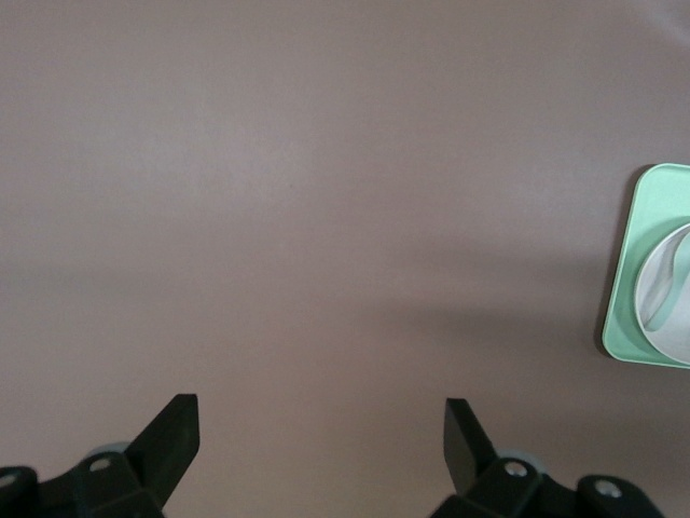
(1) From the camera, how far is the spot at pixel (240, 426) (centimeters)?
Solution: roughly 58.9 centimeters
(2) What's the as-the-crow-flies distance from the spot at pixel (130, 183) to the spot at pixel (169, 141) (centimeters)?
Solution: roughly 7.6 centimeters
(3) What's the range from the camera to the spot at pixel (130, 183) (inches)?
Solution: roughly 21.3 inches
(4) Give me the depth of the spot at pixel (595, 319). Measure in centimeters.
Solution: roughly 57.0 centimeters
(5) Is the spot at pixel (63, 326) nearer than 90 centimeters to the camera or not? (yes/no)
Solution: yes
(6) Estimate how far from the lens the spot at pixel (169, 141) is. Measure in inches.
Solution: roughly 21.0 inches
